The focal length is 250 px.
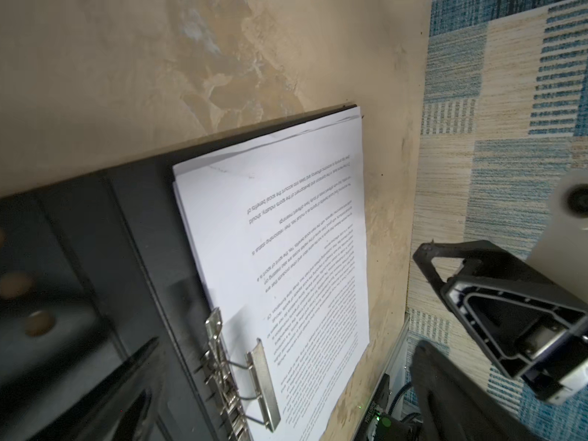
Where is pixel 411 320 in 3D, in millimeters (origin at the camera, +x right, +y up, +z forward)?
(313, -248, 653)

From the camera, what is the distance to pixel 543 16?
1.368 ft

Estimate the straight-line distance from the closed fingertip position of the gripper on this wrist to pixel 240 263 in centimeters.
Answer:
7.0

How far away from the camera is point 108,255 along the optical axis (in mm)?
99

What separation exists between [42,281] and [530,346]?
27.5cm

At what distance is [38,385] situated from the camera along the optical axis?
8.7 cm

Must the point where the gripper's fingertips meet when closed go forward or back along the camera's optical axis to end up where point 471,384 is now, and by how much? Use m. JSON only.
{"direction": "back", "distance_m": 0.023}

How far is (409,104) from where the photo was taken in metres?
0.427

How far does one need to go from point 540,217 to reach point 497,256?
408mm

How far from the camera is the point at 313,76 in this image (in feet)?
0.633

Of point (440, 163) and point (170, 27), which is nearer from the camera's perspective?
point (170, 27)

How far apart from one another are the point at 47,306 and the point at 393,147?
400 millimetres

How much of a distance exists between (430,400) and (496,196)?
57.4cm

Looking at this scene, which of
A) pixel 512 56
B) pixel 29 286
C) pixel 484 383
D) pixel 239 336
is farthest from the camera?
pixel 484 383

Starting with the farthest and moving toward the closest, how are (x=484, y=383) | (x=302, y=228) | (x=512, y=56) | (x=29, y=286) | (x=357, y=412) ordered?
(x=484, y=383) > (x=512, y=56) > (x=357, y=412) > (x=302, y=228) > (x=29, y=286)

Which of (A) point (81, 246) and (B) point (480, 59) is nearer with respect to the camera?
(A) point (81, 246)

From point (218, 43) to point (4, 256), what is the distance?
0.392ft

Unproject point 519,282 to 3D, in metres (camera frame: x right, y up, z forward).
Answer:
(0.154, -0.040, 0.166)

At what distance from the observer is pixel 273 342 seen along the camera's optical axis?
189mm

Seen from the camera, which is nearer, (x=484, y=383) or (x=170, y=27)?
(x=170, y=27)

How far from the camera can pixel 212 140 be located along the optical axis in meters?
0.129

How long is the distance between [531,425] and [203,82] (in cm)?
88.8

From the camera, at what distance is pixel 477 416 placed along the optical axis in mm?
68

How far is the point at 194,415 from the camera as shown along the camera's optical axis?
14.1cm

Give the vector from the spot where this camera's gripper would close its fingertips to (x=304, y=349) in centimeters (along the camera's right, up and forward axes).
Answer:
(0.9, -6.1, 13.1)

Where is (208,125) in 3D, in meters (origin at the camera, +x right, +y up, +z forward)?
(-0.044, 0.046, 0.127)

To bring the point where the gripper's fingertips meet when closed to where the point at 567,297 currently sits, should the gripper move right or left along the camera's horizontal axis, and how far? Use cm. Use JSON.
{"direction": "right", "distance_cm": 17.9}
